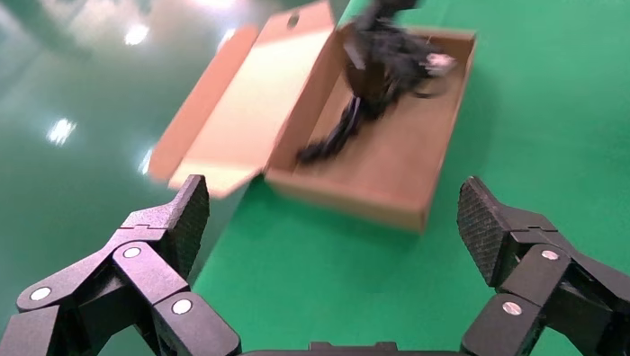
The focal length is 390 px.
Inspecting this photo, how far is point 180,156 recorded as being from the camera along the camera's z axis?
21.22 inches

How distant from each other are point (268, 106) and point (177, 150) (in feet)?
0.470

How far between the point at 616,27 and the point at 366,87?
0.310m

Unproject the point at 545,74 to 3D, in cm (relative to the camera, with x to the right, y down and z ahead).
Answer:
(27.1, -12.2, 45.8)

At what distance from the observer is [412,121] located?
46.8 centimetres

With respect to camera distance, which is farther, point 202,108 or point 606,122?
point 202,108

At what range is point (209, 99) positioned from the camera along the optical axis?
576 millimetres

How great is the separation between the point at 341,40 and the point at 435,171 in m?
0.229

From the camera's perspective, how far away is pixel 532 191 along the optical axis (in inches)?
15.75

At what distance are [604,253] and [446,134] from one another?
0.187m

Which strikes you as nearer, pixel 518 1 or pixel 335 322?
pixel 335 322

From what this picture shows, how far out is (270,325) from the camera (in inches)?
16.01

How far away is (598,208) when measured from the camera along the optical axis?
376mm

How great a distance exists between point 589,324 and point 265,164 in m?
0.375

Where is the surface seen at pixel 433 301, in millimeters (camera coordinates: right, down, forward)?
(113, 118, 377)

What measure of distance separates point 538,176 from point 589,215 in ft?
0.187

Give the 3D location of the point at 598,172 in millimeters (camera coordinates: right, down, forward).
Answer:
(283, -6, 392)

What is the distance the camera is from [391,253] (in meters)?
0.409

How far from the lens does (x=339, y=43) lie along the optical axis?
523mm

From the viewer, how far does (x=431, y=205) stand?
42.1 centimetres
